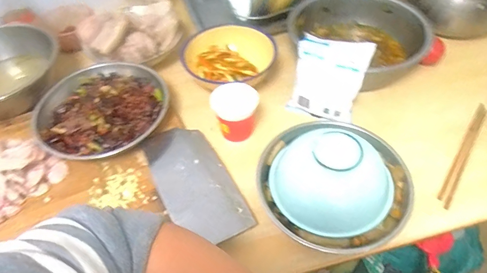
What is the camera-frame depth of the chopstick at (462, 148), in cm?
61.5
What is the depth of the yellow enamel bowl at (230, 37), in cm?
73.0
